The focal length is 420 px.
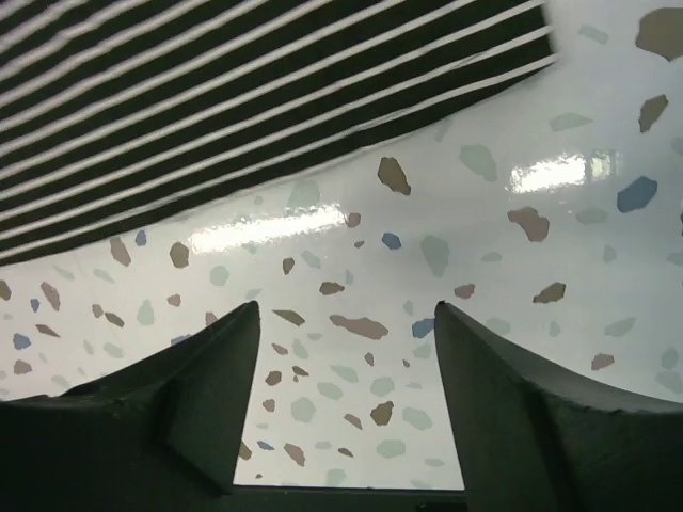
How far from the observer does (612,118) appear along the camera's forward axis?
0.158 metres

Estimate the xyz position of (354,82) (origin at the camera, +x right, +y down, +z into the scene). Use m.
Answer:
(0.002, -0.075, 0.174)

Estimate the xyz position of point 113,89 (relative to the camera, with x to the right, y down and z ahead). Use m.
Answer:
(-0.114, -0.083, 0.199)

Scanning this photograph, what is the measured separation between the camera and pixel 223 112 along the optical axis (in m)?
0.192

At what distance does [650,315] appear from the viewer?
0.185 meters

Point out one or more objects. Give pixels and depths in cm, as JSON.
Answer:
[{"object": "striped hem", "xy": [267, 128], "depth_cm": 19.0}]

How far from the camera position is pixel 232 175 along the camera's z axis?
0.669 ft

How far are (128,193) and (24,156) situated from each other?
6.5 cm

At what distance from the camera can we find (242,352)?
127 mm

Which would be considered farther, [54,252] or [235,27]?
[54,252]

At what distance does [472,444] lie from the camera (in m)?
0.105

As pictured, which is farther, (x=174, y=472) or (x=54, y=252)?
(x=54, y=252)

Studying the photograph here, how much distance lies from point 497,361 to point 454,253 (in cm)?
10.8

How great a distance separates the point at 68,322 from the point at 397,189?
0.775ft

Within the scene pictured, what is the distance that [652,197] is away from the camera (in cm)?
16.6

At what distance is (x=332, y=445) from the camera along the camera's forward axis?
26.6cm

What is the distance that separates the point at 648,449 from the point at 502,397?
3.8 centimetres

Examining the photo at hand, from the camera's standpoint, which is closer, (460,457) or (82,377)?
(460,457)
